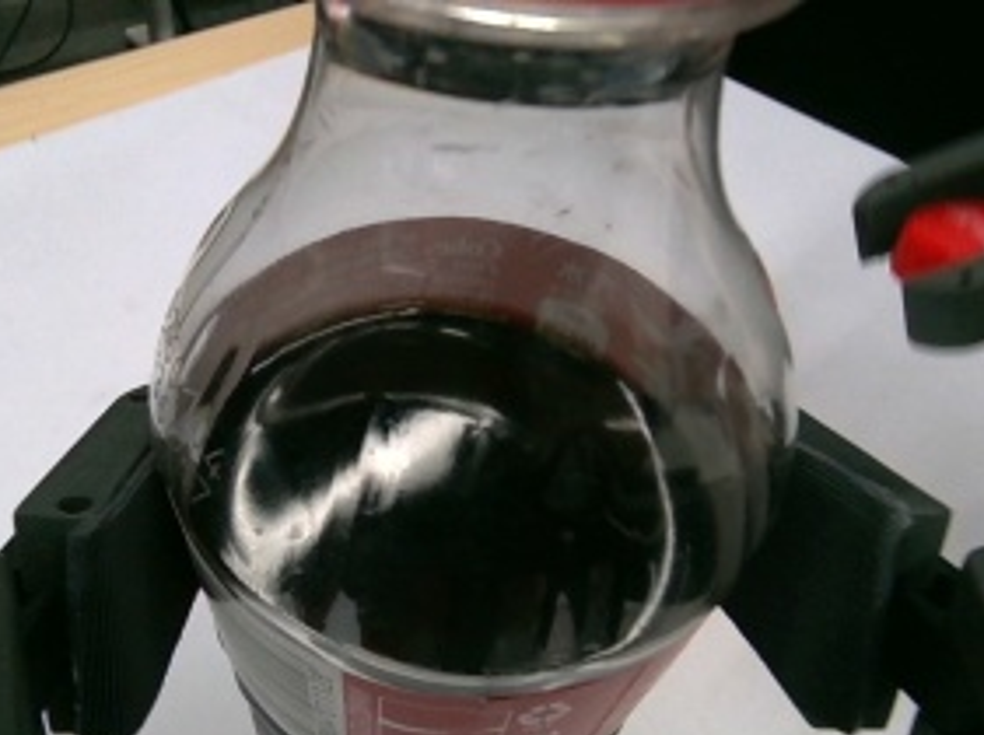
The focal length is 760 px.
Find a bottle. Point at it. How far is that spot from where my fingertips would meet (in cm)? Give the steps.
Where the fingertips would meet: at (461, 463), depth ≈ 11.2 cm
Bottle: at (470, 411), depth ≈ 6.9 cm
Ahead = object depth - fingertip depth = 6.9 - 11.2 = -4.3 cm
Right of the fingertips ≈ -0.3 cm
Down from the fingertips ≈ -0.7 cm
Distance = √(ahead² + right² + down²) = √((-4.3)² + (-0.3)² + (-0.7)²) = 4.4 cm
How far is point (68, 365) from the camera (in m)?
0.292
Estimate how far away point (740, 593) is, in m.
0.097
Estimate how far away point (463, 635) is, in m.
0.070
